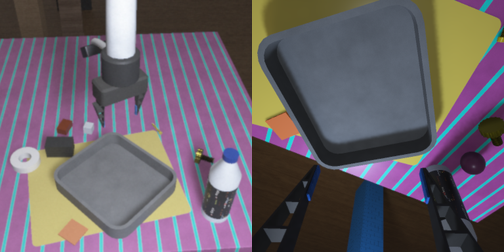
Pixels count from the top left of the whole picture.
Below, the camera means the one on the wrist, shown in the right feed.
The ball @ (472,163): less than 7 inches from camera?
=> no
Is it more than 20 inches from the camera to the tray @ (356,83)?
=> no
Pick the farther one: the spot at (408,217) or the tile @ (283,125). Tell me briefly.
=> Probably the spot at (408,217).
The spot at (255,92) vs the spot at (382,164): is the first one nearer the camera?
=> yes
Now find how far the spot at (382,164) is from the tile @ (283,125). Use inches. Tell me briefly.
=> Approximately 8.0 inches.
